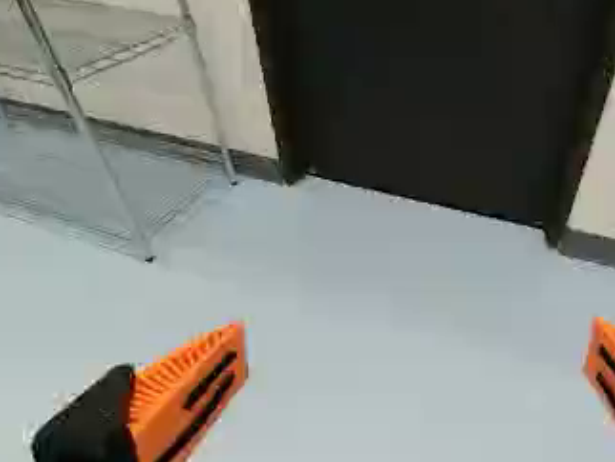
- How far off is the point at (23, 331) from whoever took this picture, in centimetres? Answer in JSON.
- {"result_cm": 132.0}
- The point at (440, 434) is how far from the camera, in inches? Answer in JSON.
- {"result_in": 36.2}
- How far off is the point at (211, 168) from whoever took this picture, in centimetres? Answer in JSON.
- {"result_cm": 181.1}
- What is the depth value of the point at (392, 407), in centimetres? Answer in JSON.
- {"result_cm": 98.5}
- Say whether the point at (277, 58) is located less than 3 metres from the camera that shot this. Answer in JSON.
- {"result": true}
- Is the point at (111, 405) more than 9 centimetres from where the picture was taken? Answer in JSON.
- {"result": true}
